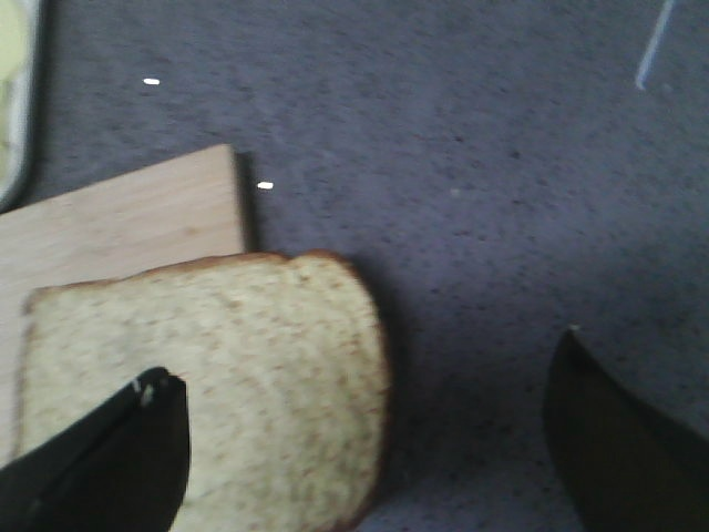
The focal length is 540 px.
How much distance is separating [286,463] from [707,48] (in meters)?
0.263

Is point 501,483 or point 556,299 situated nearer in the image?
point 501,483

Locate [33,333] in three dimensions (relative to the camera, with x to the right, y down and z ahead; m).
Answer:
(-0.131, 0.033, 0.227)

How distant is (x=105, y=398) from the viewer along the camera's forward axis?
21.1 cm

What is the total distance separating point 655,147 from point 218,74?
223 mm

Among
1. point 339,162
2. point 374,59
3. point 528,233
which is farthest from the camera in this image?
point 374,59

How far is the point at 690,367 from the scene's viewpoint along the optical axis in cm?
20.7

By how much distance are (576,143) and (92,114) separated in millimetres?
255

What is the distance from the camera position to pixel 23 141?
0.293 metres

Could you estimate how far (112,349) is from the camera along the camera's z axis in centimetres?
21.9

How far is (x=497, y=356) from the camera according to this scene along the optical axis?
221mm

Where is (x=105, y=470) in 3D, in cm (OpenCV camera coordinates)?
(-3.8, 3.4, 8.5)

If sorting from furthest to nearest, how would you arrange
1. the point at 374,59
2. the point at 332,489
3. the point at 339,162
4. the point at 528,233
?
the point at 374,59 > the point at 339,162 > the point at 528,233 > the point at 332,489

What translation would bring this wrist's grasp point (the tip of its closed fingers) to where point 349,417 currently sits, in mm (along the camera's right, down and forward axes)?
(-3, 25, 75)

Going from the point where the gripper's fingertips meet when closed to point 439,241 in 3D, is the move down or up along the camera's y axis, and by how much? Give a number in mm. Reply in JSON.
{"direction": "up", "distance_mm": 37}

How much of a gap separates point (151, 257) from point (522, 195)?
17.0 cm

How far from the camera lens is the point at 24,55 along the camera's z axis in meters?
0.324

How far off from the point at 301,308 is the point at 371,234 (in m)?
0.058

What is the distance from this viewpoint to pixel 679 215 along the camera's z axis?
23.0 cm

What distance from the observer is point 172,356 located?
0.213 m

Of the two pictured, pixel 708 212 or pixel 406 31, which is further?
pixel 406 31

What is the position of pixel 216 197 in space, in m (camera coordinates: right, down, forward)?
(-0.062, -0.026, 0.253)

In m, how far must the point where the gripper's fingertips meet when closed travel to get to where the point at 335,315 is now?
0.090

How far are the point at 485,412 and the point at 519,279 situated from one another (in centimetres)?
5.7

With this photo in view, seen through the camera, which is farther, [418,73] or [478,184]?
[418,73]

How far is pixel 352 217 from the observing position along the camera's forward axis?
0.256 metres

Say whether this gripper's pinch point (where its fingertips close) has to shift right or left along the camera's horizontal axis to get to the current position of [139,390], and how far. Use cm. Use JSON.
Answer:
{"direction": "left", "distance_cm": 4.2}
